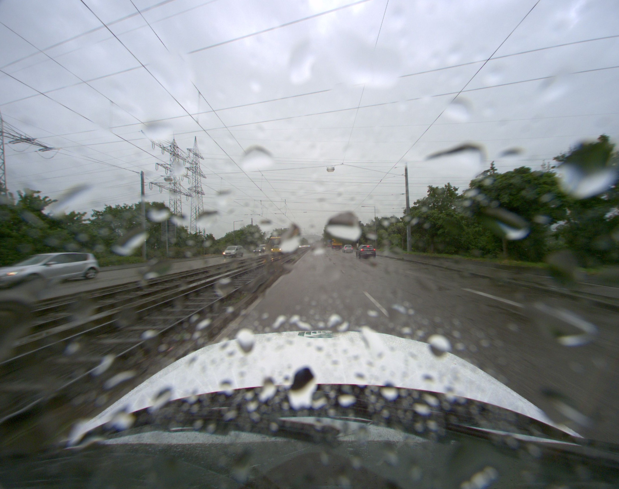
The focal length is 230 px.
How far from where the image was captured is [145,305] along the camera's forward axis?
6.56 metres

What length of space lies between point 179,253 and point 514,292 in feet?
133

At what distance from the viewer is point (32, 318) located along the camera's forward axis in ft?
19.4

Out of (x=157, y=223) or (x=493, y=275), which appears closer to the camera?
(x=493, y=275)

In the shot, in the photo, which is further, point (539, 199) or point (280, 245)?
point (280, 245)

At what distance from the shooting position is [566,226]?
18322 mm

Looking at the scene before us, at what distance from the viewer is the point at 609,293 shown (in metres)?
5.85

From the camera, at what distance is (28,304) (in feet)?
21.6

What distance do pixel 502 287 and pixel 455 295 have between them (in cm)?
234

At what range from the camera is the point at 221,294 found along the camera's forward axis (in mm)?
8244

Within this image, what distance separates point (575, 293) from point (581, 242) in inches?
560

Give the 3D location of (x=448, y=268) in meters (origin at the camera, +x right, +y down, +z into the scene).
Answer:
(7.61, 1.42, 13.10)

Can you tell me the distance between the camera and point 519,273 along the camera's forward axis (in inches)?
375

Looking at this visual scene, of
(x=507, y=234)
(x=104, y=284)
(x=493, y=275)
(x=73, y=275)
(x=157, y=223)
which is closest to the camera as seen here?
(x=493, y=275)

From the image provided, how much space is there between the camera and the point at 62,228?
77.1 feet

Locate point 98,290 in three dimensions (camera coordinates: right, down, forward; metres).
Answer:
(-8.08, 1.76, 8.70)

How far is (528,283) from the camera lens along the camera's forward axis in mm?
7662

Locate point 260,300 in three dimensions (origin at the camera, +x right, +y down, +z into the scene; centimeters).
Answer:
(-153, 159, 657)

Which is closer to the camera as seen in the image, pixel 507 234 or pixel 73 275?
pixel 73 275

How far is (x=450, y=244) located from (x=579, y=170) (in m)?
16.3

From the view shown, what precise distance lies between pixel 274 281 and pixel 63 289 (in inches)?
368

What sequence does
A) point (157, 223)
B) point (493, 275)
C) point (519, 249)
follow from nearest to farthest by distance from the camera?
point (493, 275) → point (519, 249) → point (157, 223)

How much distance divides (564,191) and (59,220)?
40.5 metres
